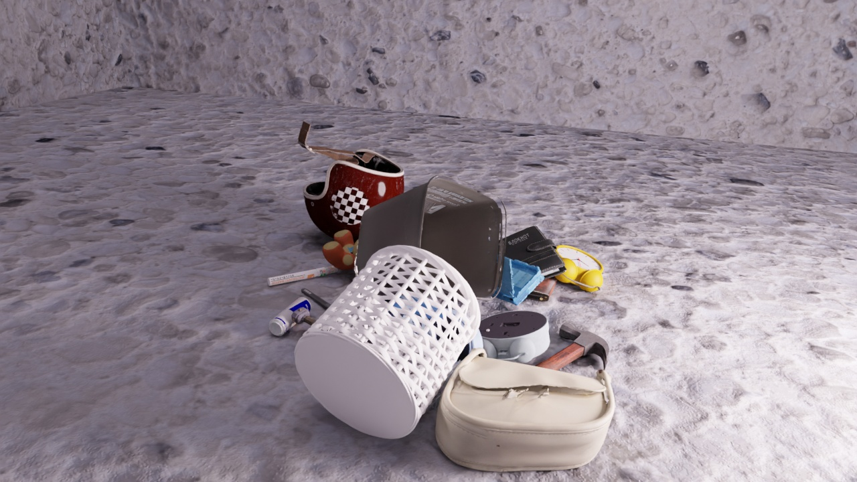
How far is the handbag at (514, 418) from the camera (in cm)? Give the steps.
Edge pixels: (437, 410), (614, 410)
Actual size ~ 23.2 cm
Size in the image = 614 - 437 = 177 px
Focal length ~ 610 px
Distance from the camera = focal length * actual size / size in the image = 610 * 23.2 / 177 = 80.0 cm
